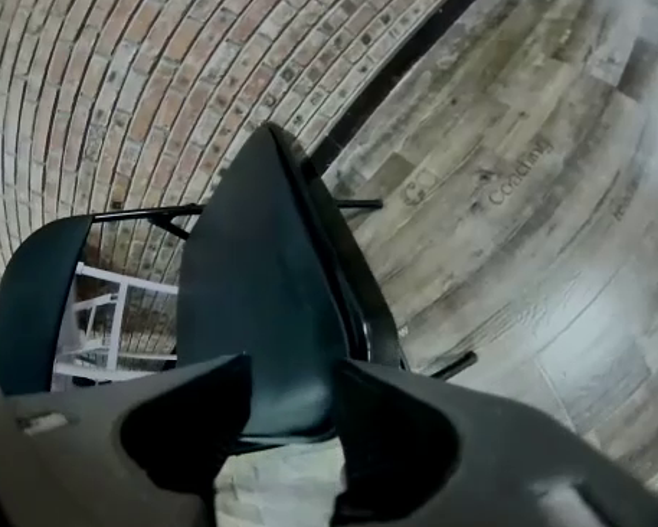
Could you check which is nearer to the camera, the point at x=255, y=426 or the point at x=259, y=69? the point at x=255, y=426
Which is further off, the point at x=390, y=59 or the point at x=305, y=294? the point at x=390, y=59
Tell me the distance from the viewpoint to the seat at x=262, y=297. 152 mm
